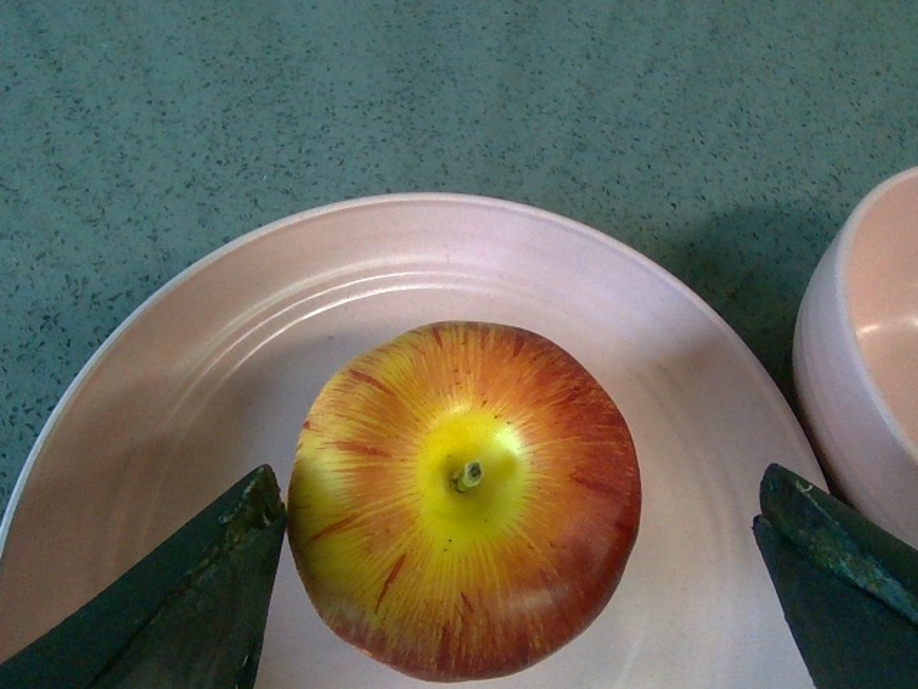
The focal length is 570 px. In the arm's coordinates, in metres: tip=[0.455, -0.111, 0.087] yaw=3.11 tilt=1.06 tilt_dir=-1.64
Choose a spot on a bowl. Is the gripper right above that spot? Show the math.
Bowl: at (842, 300)
Going straight down, the gripper lands at: (508, 473)
Offset right in the picture ≈ 0.085 m
Offset up in the picture ≈ 0.049 m
Picture right, in the arm's axes = (cos(yaw), sin(yaw)) = (cos(3.11), sin(3.11)) = (-1.000, 0.032)
Picture up, in the arm's axes = (-sin(yaw), cos(yaw)) = (-0.032, -1.000)
Move = offset right * picture right + offset up * picture up = 0.085 * (-1.000, 0.032) + 0.049 * (-0.032, -1.000) = (-0.087, -0.046) m
New position = tip + move = (0.455, -0.111) + (-0.087, -0.046) = (0.368, -0.157) m
Distance to move = sqrt((-0.087)^2 + (-0.046)^2) = 0.098 m
Lined up (within 0.02 m)? 0.098 >= 0.02, so no
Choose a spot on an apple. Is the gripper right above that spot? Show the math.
Apple: at (464, 501)
Going straight down, the gripper lands at: (508, 473)
Offset right in the picture ≈ -0.008 m
Offset up in the picture ≈ -0.006 m
Picture right, in the arm's axes = (cos(yaw), sin(yaw)) = (cos(3.11), sin(3.11)) = (-1.000, 0.032)
Picture up, in the arm's axes = (-sin(yaw), cos(yaw)) = (-0.032, -1.000)
Move = offset right * picture right + offset up * picture up = -0.008 * (-1.000, 0.032) + (-0.006) * (-0.032, -1.000) = (0.008, 0.006) m
New position = tip + move = (0.455, -0.111) + (0.008, 0.006) = (0.463, -0.105) m
Distance to move = sqrt(0.008^2 + 0.006^2) = 0.010 m
Lined up (within 0.02 m)? 0.010 < 0.02, so yes
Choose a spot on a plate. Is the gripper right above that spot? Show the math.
Plate: at (198, 391)
Going straight down, the gripper lands at: (508, 473)
Offset right in the picture ≈ -0.076 m
Offset up in the picture ≈ 0.037 m
Picture right, in the arm's axes = (cos(yaw), sin(yaw)) = (cos(3.11), sin(3.11)) = (-1.000, 0.032)
Picture up, in the arm's axes = (-sin(yaw), cos(yaw)) = (-0.032, -1.000)
Move = offset right * picture right + offset up * picture up = -0.076 * (-1.000, 0.032) + 0.037 * (-0.032, -1.000) = (0.075, -0.039) m
New position = tip + move = (0.455, -0.111) + (0.075, -0.039) = (0.530, -0.150) m
Distance to move = sqrt(0.075^2 + (-0.039)^2) = 0.085 m
Lined up (within 0.02 m)? 0.085 >= 0.02, so no
